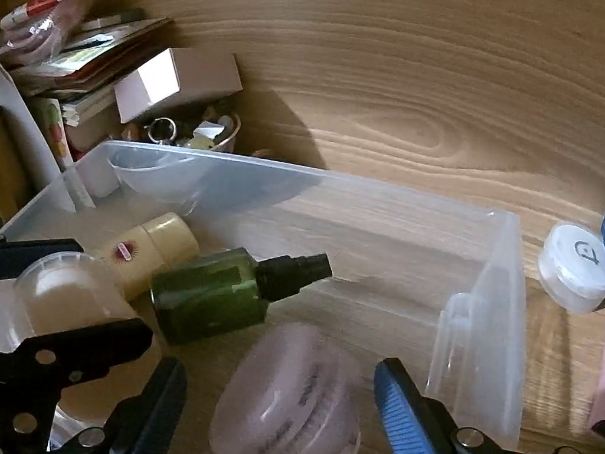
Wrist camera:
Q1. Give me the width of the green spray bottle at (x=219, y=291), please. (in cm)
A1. approximately 4.1 cm

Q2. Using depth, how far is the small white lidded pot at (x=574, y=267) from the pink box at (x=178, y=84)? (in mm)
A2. approximately 291 mm

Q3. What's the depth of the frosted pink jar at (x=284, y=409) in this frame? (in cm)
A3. approximately 10.9 cm

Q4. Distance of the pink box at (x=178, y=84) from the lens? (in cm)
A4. approximately 20.9 cm

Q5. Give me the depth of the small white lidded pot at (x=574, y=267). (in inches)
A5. approximately 7.3 in

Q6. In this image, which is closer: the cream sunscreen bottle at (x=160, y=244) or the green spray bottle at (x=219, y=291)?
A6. the green spray bottle

